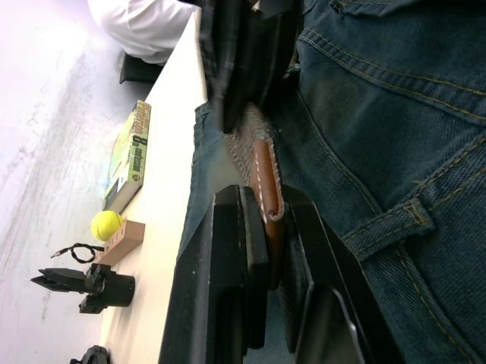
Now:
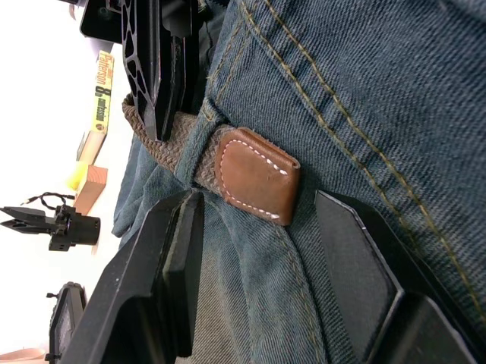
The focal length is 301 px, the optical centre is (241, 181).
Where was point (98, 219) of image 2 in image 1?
[132, 278]
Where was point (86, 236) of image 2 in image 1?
[119, 298]
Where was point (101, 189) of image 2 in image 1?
[135, 246]
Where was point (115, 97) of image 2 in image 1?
[154, 149]
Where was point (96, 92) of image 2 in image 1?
[133, 142]
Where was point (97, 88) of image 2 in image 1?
[134, 137]
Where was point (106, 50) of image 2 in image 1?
[139, 97]
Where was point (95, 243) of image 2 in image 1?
[127, 305]
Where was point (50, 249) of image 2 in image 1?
[82, 311]
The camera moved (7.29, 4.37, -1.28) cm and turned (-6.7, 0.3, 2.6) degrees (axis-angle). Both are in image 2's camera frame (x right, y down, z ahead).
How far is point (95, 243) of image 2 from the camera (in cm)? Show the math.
Same point in image 1: (127, 305)
Lens distortion: small
Without the rotation = (127, 305) rotated by (6.7, -0.3, -2.6) degrees = (135, 271)
Disparity in x = 135 − 95 = 40 px
Pixels from centre = 135 − 241 = -106 px
Depth = (focal length × move right − pixels from centre × move ahead) / disparity = (301 × 7.29 − (-106) × (-1.28)) / 40 = (2194.29 − 135.68) / 40 = 2058.61 / 40 = 51.5 cm
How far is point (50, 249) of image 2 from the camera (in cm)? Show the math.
Same point in image 1: (82, 311)
Lens distortion: small
Without the rotation = (82, 311) rotated by (6.7, -0.3, -2.6) degrees = (92, 278)
Disparity in x = 92 − 50 = 42 px
Pixels from centre = 92 − 241 = -149 px
Depth = (focal length × move right − pixels from centre × move ahead) / disparity = (301 × 7.29 − (-149) × (-1.28)) / 42 = (2194.29 − 190.72) / 42 = 2003.57 / 42 = 47.7 cm
